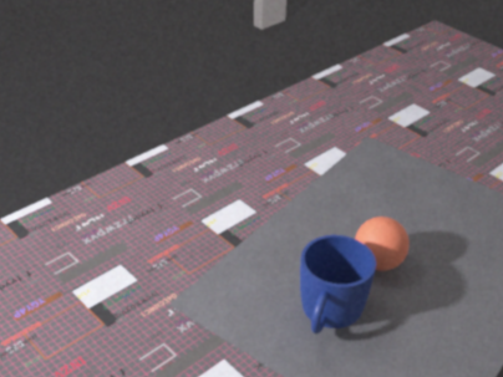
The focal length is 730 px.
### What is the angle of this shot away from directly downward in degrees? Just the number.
52

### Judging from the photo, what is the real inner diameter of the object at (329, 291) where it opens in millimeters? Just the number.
76

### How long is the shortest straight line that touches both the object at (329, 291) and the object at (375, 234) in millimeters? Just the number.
24

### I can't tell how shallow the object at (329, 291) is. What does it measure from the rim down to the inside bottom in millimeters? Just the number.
67

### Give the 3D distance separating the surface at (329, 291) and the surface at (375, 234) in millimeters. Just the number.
119

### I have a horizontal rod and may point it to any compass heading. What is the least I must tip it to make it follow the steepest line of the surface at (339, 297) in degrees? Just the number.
88

